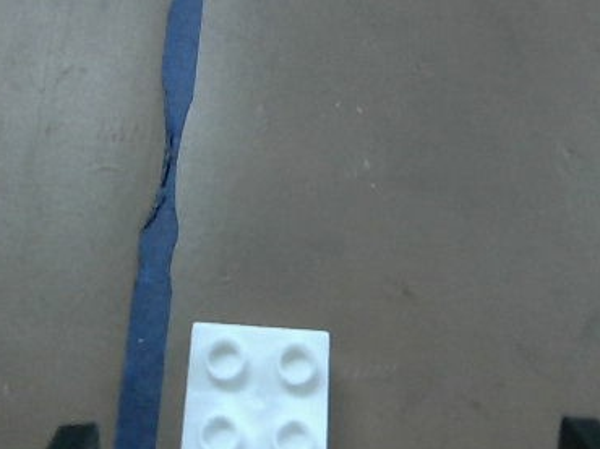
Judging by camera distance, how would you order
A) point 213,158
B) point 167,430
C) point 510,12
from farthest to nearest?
point 510,12, point 213,158, point 167,430

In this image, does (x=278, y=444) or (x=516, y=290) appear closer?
(x=278, y=444)

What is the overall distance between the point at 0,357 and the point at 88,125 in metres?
0.07

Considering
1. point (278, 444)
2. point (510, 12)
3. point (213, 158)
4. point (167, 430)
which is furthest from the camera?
point (510, 12)

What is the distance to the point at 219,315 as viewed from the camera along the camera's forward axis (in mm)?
195

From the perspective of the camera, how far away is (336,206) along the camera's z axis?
0.677 ft

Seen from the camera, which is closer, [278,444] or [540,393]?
[278,444]

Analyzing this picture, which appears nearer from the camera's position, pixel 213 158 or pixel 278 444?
pixel 278 444

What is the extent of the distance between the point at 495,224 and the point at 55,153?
0.402 feet

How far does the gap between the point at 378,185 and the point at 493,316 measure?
4.6 cm

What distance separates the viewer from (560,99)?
221mm

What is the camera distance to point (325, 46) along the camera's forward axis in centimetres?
22.0

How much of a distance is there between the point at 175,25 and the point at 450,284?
10.9 centimetres

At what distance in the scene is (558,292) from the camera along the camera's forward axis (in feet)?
0.67

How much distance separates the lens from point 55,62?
0.695 feet

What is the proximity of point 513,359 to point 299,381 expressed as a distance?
62mm

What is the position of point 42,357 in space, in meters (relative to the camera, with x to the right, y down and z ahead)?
(-0.064, 0.033, 0.188)

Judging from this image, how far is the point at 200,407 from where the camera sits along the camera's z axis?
16.8cm

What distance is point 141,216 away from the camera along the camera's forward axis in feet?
0.66

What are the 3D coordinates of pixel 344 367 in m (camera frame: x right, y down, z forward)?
(0.011, 0.036, 0.194)

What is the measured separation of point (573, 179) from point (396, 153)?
0.05 m

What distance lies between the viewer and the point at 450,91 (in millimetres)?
219

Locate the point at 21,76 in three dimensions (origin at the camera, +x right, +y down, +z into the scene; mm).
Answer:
(-80, -42, 210)
